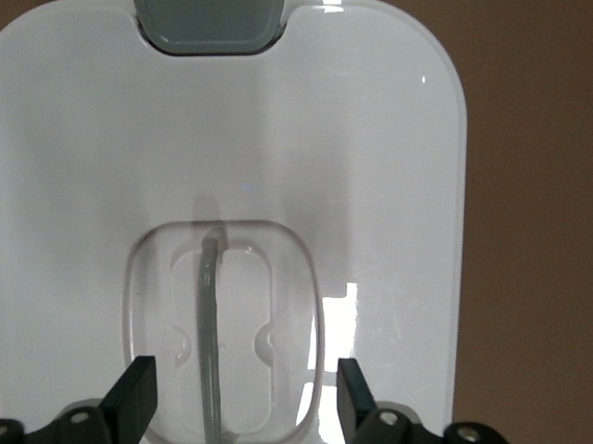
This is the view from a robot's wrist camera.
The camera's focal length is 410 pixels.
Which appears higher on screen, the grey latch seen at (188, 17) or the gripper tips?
the grey latch seen at (188, 17)
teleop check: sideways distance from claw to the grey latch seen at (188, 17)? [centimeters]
left by 2.5
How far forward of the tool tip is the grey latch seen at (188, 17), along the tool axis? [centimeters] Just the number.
2.0
